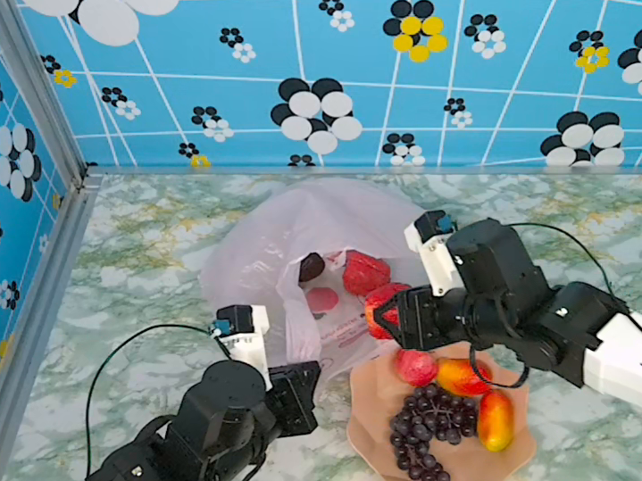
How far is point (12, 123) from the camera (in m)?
1.061
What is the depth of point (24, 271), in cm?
111.0
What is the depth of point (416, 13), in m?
1.030
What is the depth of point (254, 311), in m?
0.690
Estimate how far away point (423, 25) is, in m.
1.048
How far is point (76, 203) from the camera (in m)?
1.227
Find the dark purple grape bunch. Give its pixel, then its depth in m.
(421, 420), 0.864 m
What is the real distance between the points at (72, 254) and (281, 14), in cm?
54.0
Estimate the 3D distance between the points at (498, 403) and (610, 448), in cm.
18.2
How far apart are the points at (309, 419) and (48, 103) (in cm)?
77.6
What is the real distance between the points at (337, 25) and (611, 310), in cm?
66.8
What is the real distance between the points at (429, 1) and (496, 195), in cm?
37.3
